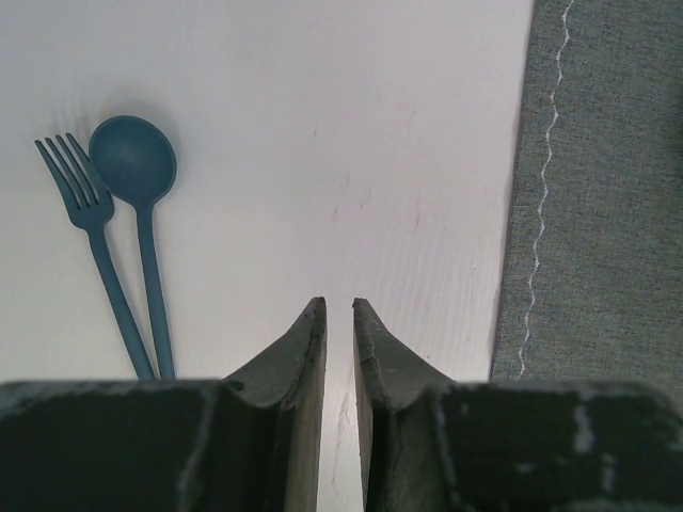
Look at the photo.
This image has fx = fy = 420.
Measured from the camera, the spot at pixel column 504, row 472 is 0.030 m away.
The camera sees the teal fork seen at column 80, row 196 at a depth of 0.216 m.
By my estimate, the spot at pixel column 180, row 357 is 0.238 m from the camera.
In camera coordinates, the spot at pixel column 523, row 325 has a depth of 0.262 m.
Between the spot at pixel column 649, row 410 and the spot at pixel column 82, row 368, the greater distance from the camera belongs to the spot at pixel column 82, row 368.
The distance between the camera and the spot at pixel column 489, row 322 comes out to 0.259 m.
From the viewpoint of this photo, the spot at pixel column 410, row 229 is 0.247 m away.
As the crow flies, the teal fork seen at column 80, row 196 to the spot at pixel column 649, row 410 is 0.249 m.
